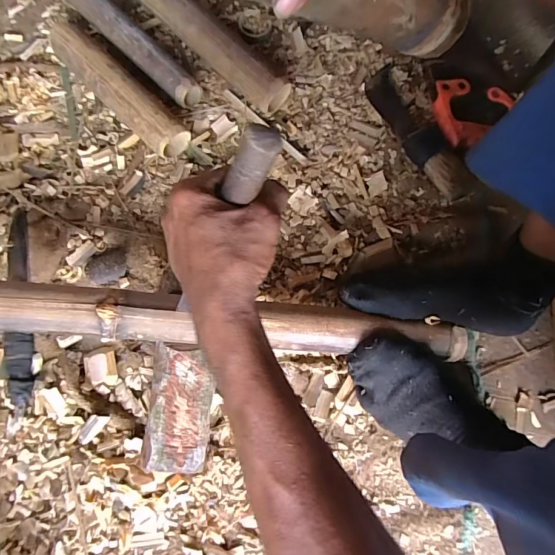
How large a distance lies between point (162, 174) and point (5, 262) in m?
0.246

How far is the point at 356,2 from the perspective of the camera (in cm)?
28.7

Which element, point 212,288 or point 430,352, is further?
point 430,352

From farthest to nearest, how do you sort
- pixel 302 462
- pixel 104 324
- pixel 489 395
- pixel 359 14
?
pixel 489 395 > pixel 104 324 > pixel 359 14 > pixel 302 462

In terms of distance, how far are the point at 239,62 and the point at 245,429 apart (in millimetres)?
507

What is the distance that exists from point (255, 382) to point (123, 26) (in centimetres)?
57.4

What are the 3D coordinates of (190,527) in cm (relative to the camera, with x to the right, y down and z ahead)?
(-10.4, 29.5, 47.2)

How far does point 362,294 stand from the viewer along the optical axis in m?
0.479

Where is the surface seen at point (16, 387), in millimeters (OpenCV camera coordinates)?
(-320, 134, 467)

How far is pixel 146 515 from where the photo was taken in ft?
1.531

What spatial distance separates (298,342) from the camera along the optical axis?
0.460 m

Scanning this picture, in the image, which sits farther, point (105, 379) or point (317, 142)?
point (317, 142)

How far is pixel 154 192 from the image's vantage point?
557 millimetres

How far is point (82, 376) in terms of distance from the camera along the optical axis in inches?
19.35

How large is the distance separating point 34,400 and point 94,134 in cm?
37.9

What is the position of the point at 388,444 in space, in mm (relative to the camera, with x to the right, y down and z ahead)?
(136, 206, 507)

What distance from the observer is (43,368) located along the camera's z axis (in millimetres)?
492

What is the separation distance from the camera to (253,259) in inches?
10.47

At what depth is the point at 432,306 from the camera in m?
0.475

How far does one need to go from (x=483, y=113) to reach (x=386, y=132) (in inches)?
5.45

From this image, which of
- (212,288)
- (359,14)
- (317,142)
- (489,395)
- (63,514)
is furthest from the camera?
(317,142)

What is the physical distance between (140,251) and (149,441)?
0.247 metres

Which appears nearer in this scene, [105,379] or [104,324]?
[104,324]
